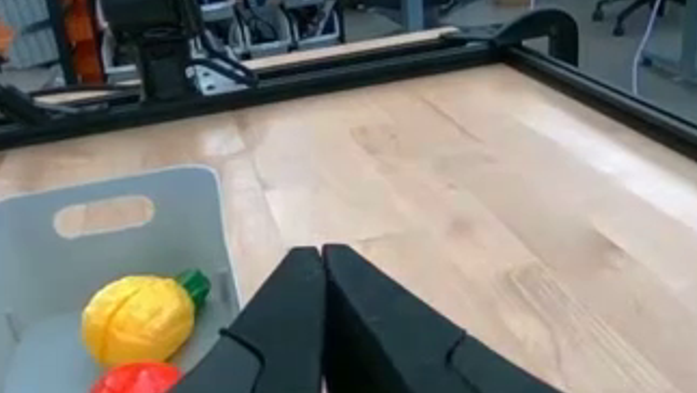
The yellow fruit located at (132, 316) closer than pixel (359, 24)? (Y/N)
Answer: Y.
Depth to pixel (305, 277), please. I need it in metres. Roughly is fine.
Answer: 0.09 m.
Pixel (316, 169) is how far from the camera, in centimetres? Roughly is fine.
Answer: 57 cm.
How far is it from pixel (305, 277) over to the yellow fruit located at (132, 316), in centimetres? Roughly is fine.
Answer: 27 cm.
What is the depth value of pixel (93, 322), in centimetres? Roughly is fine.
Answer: 34 cm.
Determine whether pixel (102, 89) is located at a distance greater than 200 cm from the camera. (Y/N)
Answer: N.
